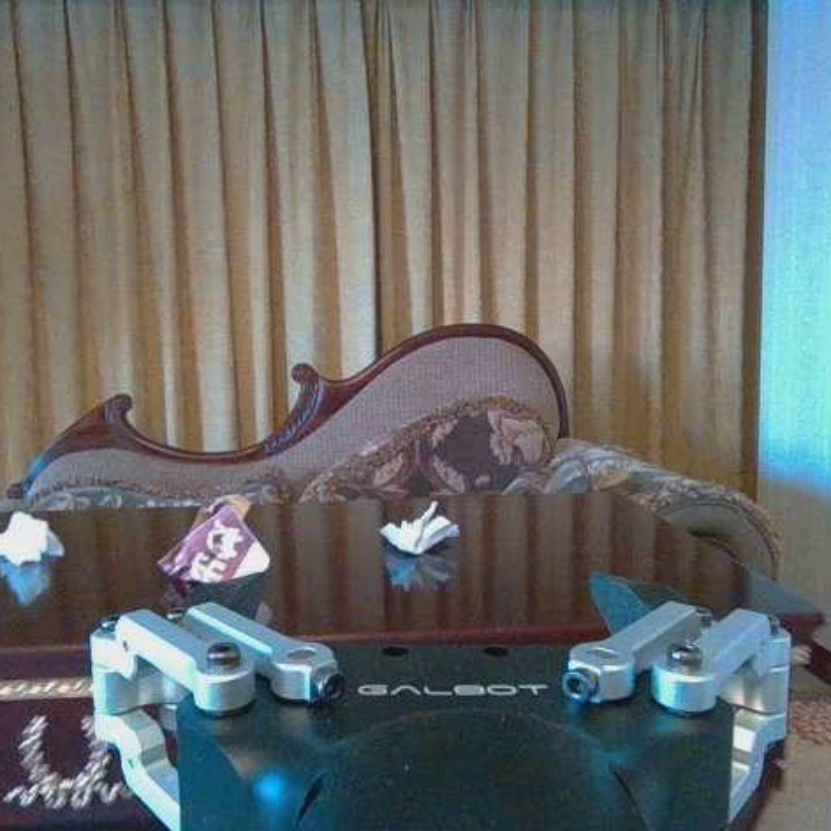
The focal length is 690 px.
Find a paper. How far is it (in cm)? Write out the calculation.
Position in the image: (416, 536)
Opposite edges: (393, 543), (446, 519)
Apparent size = √((446 - 393)² + (543 - 519)²) = 58 px
True size ≈ 6.1 cm
Depth = focal length · true size / apparent size = 690 · 6.1 / 58 = 72.6 cm
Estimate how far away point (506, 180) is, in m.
2.649
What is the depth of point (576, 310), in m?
2.715
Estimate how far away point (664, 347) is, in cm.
274.7
